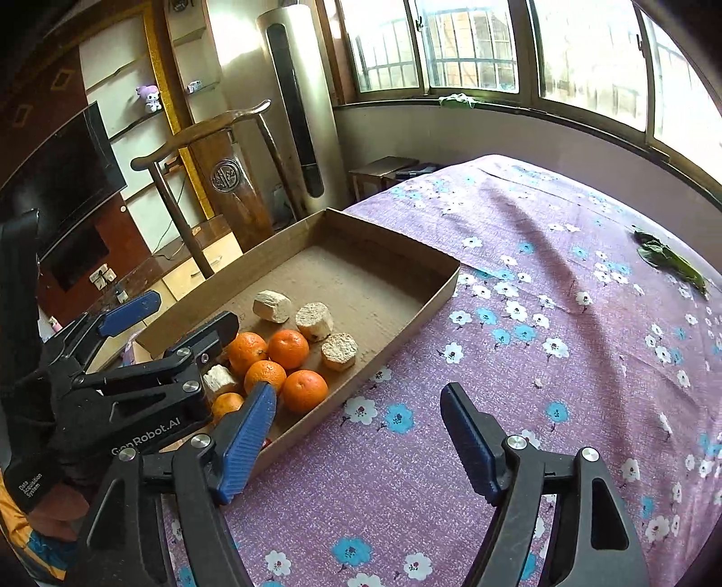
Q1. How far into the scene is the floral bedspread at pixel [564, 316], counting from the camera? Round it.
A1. Judging by eye, the floral bedspread at pixel [564, 316] is 9 inches from the camera.

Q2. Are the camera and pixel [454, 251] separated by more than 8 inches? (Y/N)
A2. Y

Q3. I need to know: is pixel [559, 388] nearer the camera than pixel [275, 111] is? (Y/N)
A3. Y

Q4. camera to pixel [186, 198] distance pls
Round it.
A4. From the lens, pixel [186, 198] is about 63 inches away.

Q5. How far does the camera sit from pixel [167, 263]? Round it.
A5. Pixel [167, 263] has a depth from the camera of 56 inches.

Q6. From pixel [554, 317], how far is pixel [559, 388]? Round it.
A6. As the crow flies, pixel [554, 317] to pixel [559, 388] is 3 inches.

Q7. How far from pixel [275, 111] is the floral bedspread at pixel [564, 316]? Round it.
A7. Measured point to point, the floral bedspread at pixel [564, 316] and pixel [275, 111] are 79 inches apart.

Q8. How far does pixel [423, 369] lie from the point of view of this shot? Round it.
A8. From the lens, pixel [423, 369] is about 9 inches away.

